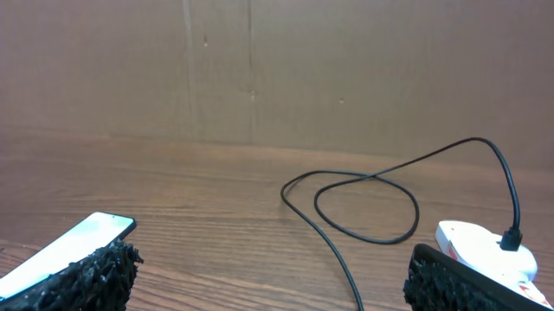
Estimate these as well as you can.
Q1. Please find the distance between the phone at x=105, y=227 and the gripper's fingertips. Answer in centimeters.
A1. roughly 37.0 centimeters

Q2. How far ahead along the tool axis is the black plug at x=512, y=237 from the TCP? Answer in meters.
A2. roughly 0.139 meters

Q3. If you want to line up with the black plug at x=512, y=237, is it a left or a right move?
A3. right

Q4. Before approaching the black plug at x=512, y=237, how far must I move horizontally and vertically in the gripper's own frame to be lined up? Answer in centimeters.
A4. 22.7 centimeters right; 11.1 centimeters down

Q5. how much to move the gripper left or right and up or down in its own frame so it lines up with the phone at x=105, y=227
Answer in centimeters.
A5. 23.1 centimeters left; 17.6 centimeters down

